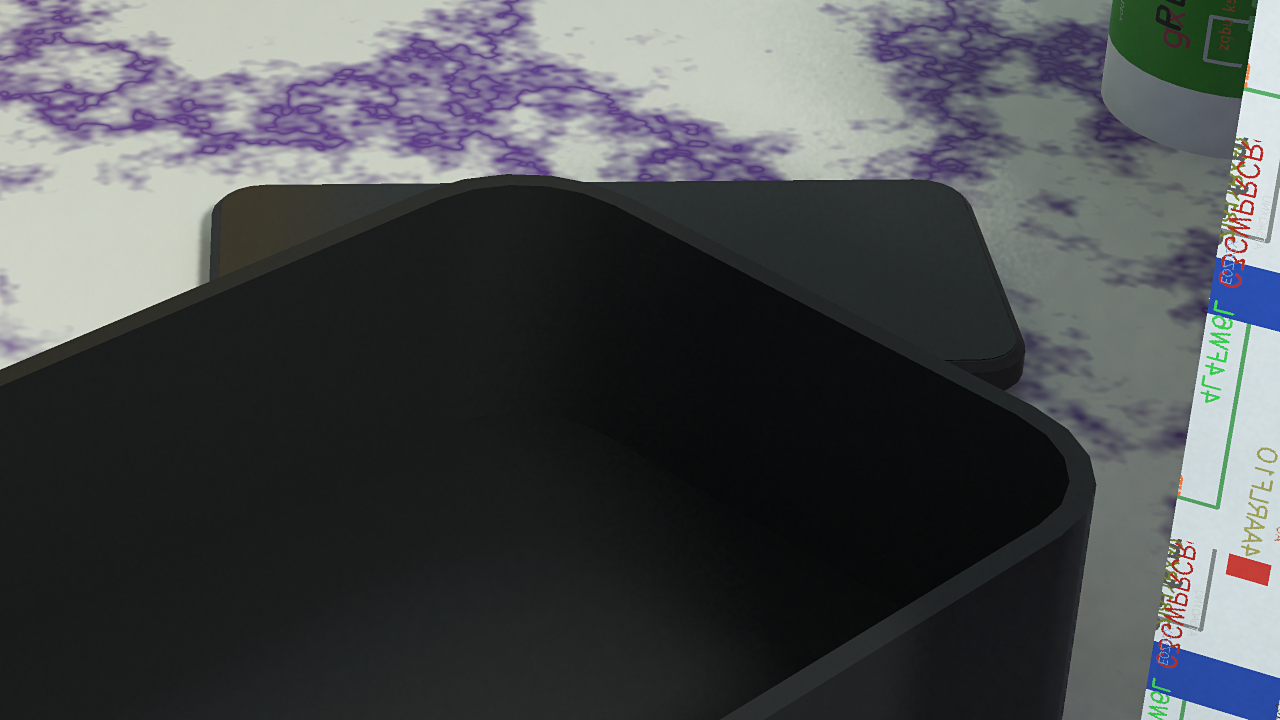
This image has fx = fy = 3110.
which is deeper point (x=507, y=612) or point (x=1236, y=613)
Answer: point (x=507, y=612)
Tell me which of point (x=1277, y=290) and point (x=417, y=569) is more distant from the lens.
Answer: point (x=417, y=569)
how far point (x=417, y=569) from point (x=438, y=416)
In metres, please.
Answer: 0.04
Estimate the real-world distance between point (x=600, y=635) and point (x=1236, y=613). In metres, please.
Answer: 0.17
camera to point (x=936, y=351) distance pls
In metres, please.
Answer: 0.59
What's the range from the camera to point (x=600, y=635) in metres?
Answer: 0.52
